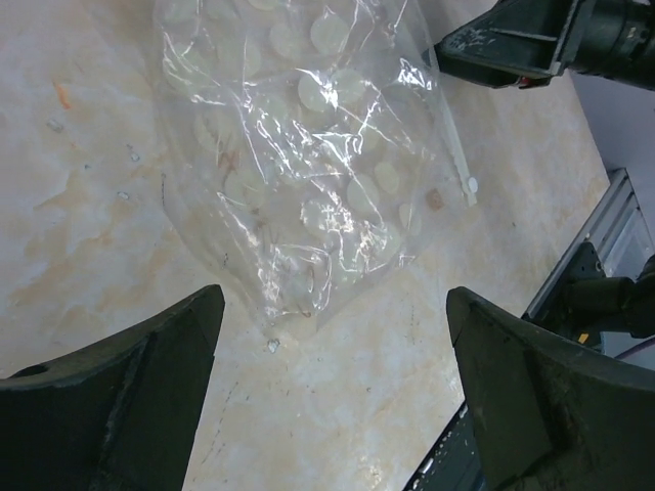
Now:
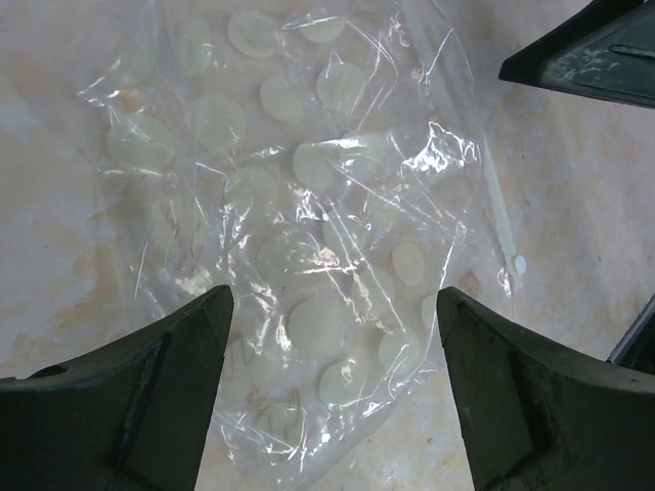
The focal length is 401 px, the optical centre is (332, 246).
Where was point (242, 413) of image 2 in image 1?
hidden
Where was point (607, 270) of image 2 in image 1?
[521, 234]
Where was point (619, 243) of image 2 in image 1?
[531, 210]
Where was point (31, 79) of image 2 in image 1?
out of view
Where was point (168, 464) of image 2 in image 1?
on the gripper
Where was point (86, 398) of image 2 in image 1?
on the gripper
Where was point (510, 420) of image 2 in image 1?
on the gripper
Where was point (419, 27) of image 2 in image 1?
out of view
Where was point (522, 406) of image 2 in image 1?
on the gripper
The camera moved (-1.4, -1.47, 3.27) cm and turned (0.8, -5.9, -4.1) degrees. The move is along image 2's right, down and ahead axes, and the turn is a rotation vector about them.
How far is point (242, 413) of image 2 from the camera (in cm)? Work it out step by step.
Same point in image 1: hidden, so can't triangulate
Estimated depth ≈ 20.9 cm
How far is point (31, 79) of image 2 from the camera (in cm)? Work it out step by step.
Same point in image 1: out of view, so can't triangulate
Estimated depth ≈ 17.7 cm
